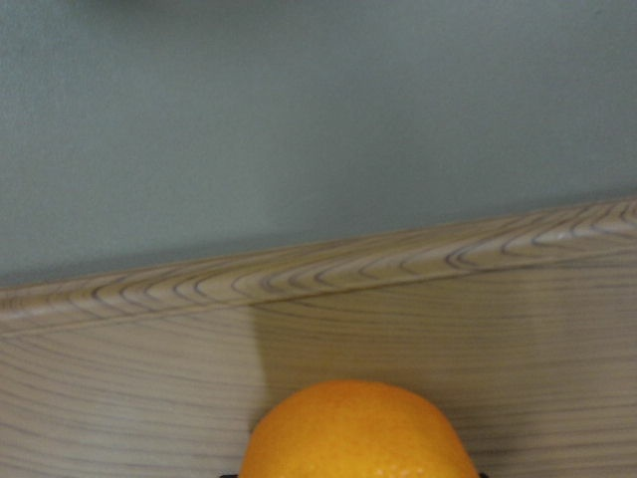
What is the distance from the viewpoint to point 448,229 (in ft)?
0.499

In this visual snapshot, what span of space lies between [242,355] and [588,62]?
14.7 centimetres

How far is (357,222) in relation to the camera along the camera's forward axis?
15.6 cm

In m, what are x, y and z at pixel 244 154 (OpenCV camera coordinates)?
(-0.025, -0.029, 0.155)

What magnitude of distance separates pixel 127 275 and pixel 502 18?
0.488 ft

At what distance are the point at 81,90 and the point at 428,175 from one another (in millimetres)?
119

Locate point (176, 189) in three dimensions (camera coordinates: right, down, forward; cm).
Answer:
(-4.8, -1.8, 15.7)

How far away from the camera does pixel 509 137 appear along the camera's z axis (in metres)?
0.152

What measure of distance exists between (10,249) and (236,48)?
0.342ft

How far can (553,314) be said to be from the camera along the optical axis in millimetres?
145

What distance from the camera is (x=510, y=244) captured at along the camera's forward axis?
14.6 centimetres

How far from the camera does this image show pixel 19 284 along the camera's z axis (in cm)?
16.2

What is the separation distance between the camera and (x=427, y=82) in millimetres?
151

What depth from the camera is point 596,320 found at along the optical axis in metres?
0.144

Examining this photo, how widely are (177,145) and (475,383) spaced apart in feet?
0.412

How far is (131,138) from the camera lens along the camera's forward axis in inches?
6.11

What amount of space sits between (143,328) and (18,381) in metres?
0.048

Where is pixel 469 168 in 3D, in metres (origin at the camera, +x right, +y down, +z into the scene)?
(0.050, -0.024, 0.153)
